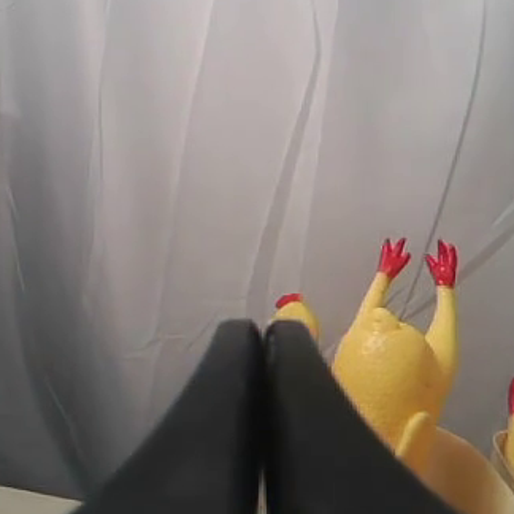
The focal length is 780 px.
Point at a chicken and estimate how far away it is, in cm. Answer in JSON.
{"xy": [394, 372], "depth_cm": 55.4}
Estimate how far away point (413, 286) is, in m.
0.852
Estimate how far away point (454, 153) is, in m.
0.838
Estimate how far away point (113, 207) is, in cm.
86.5
